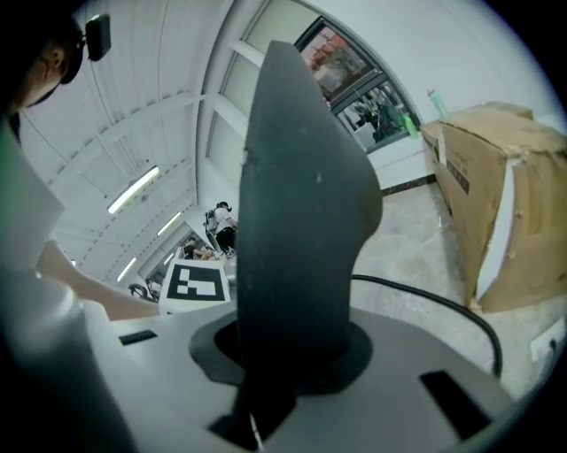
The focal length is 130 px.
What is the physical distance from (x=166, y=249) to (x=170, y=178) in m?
3.82

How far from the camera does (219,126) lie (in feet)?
6.59

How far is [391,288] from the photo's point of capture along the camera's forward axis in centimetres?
64.0

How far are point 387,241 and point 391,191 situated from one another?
0.66 meters

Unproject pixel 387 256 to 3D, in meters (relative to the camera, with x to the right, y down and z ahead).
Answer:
(0.734, 0.198, 0.806)

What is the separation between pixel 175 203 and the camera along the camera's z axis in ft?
13.13

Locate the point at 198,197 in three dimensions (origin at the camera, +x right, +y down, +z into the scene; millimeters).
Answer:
(-3580, -1289, 4969)

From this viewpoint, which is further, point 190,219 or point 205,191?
point 190,219

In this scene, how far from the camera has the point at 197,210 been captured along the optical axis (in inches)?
214.99

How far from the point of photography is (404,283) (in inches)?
23.39

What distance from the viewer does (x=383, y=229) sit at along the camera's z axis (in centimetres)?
99.5

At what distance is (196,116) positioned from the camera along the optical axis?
164.2 centimetres

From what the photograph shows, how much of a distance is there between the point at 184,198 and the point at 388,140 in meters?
5.74

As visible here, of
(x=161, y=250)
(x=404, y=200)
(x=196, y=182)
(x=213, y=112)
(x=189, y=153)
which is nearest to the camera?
(x=404, y=200)

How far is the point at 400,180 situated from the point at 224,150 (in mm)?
2985

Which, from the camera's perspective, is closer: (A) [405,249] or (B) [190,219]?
(A) [405,249]

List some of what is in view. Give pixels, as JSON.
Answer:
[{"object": "black nozzle", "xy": [302, 203]}]

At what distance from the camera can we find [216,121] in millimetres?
1933
